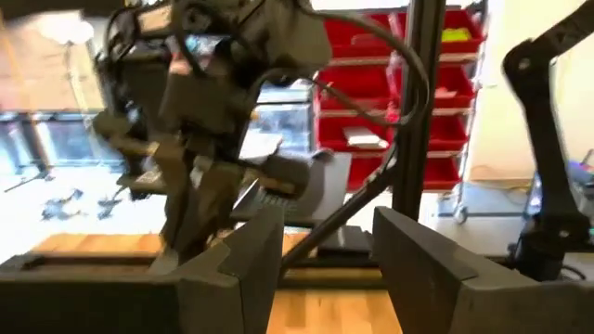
Find the distance between the surface at 510,35 and the camera. Use metres. Return JSON.
=> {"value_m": 2.15}
Find the distance between the surface at 499,13 and the camera. Use metres. Return JSON.
=> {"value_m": 2.11}
Find the distance between the surface at 406,266 and the camera. Use metres. Return JSON.
=> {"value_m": 0.08}
Find the distance between the surface at 224,200 and the camera. Use metres. Return JSON.
=> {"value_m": 0.26}
Find the distance between the surface at 19,78 and the camera. Use metres. Return JSON.
=> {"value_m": 2.60}
Find the distance between the surface at 247,44 and the camera. Use metres. Return JSON.
=> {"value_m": 0.24}
